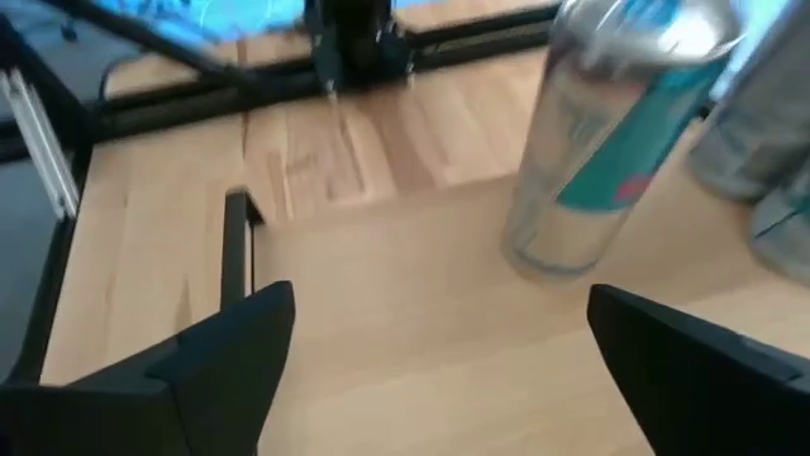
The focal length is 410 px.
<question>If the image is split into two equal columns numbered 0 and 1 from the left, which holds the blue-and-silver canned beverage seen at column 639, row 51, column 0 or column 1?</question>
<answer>Column 1</answer>
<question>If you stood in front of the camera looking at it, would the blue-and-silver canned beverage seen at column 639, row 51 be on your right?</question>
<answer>No</answer>
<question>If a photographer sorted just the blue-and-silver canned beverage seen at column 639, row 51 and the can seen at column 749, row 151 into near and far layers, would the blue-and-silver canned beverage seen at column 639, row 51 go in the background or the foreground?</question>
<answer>The foreground</answer>
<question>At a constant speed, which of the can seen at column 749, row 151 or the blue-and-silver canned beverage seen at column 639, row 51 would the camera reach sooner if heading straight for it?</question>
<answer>The blue-and-silver canned beverage</answer>
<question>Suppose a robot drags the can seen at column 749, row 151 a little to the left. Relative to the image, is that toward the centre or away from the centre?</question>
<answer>Toward the centre</answer>
